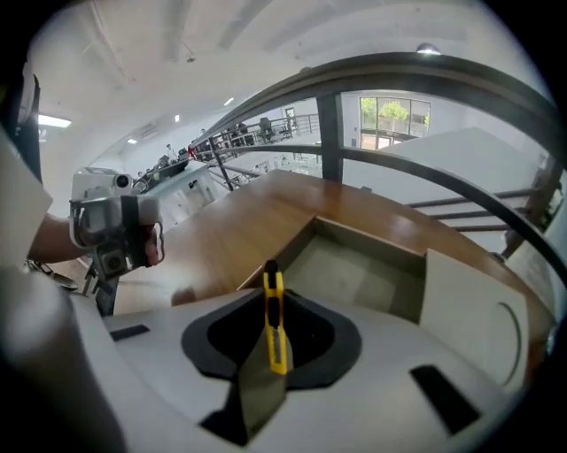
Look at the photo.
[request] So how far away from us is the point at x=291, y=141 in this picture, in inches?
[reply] Estimated at 206.3 inches.
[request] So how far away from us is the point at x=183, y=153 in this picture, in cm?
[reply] Somewhere near 388.9 centimeters.
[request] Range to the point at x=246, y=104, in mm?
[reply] Maybe 481 millimeters.
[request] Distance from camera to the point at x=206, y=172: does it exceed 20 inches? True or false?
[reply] true
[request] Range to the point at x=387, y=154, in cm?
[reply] It's about 24.7 centimeters away.
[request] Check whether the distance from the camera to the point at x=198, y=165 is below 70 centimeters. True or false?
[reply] false
